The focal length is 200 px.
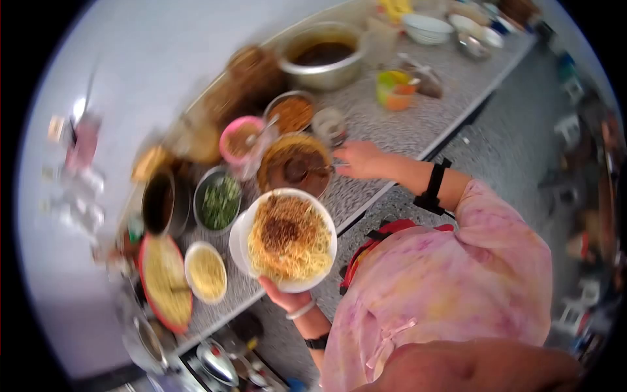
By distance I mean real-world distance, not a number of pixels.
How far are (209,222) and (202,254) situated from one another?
0.105m

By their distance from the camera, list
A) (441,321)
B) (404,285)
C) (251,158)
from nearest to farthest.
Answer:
(441,321) → (404,285) → (251,158)

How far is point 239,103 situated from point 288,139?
0.202 metres

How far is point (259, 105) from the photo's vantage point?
0.630 m

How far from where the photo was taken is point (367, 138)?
0.559 metres

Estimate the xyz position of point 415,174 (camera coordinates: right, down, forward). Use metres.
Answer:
(0.154, -0.057, 0.322)

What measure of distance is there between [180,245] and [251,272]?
0.491 m

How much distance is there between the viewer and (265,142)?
1.669 feet

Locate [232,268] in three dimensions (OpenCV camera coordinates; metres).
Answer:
(-0.305, 0.199, 0.584)

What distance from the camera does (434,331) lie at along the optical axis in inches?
5.76

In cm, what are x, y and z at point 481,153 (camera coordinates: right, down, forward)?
(121.4, -42.1, 118.8)

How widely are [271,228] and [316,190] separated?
0.702 feet

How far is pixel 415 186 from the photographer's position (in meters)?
0.329

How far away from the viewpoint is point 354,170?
14.73 inches

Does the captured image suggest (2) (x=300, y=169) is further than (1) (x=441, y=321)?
Yes

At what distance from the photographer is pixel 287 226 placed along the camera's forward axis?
0.329m

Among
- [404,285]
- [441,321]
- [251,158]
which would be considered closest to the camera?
[441,321]

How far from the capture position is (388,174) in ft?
1.128

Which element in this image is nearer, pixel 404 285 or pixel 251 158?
pixel 404 285

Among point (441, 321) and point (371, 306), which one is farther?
point (371, 306)

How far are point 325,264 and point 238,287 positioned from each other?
394 mm

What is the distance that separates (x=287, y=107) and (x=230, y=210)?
37.1cm

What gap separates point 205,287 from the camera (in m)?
0.516
